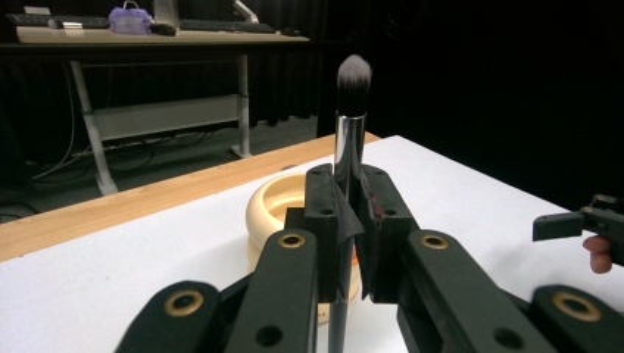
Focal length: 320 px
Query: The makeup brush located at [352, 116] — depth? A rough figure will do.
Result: 9cm.
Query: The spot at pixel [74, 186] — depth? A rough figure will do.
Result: 157cm.
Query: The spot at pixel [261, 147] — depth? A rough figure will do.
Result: 215cm.
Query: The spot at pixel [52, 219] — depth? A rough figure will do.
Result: 38cm.
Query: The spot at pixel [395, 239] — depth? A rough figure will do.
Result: 8cm.
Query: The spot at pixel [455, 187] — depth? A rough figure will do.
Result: 49cm.
